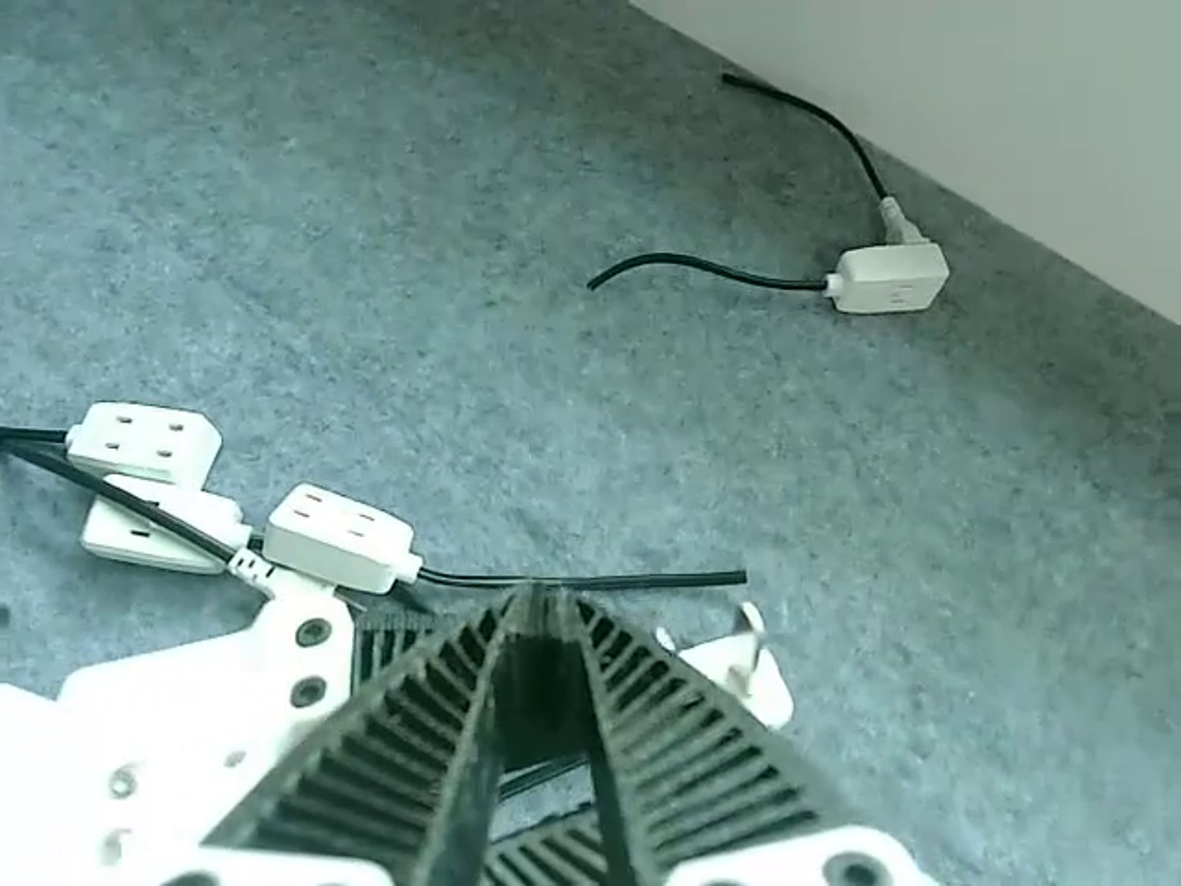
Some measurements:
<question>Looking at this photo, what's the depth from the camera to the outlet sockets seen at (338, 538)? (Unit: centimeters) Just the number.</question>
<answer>29</answer>
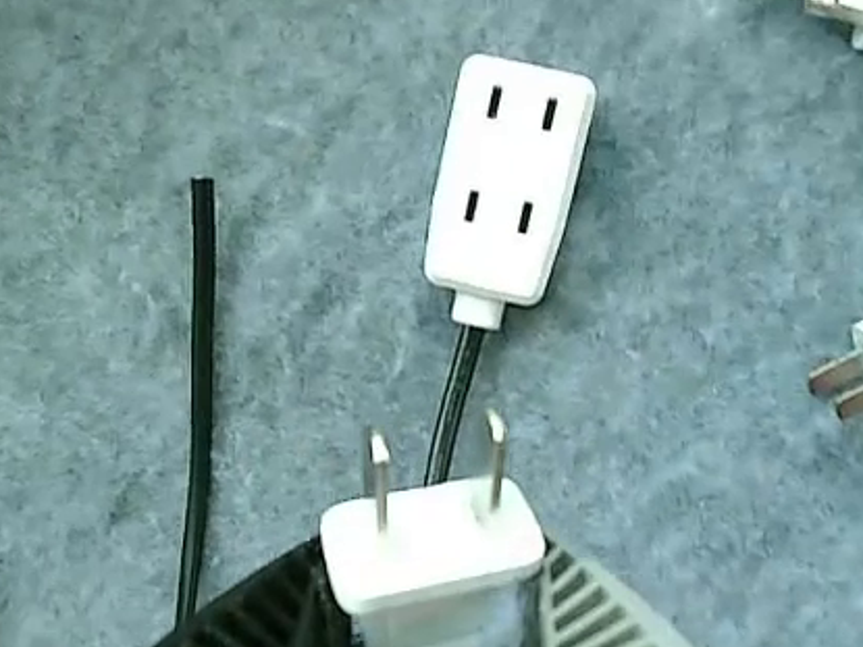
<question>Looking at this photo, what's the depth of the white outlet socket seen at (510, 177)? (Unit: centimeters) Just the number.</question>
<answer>20</answer>
